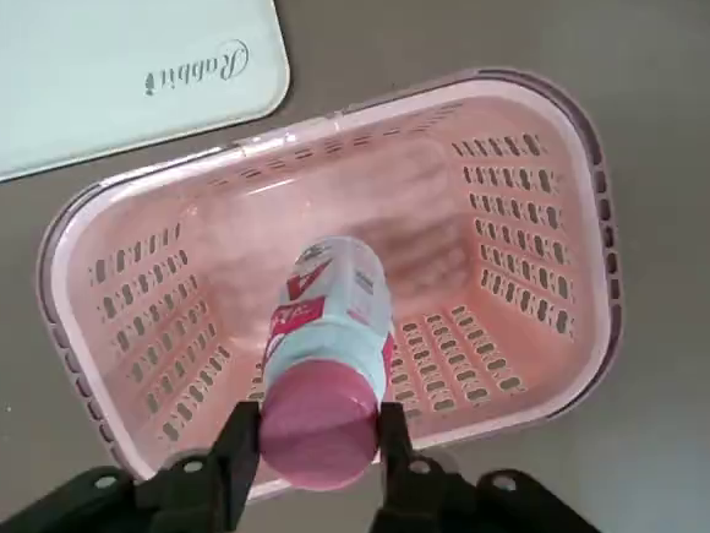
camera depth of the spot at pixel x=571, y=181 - 9.6 inches
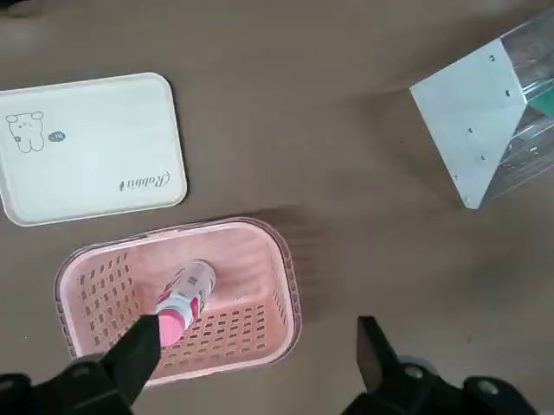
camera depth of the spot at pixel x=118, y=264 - 21.1 inches
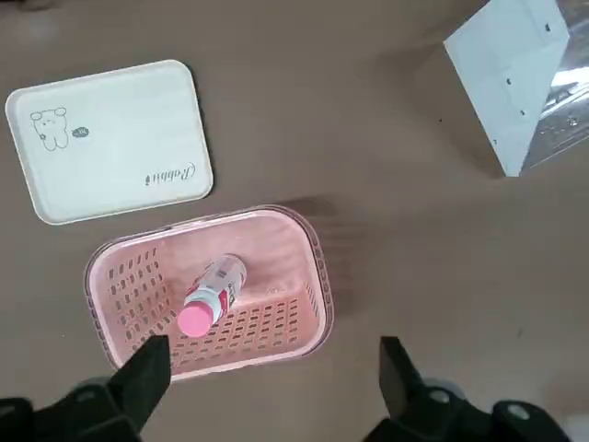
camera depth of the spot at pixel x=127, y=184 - 23.2 inches
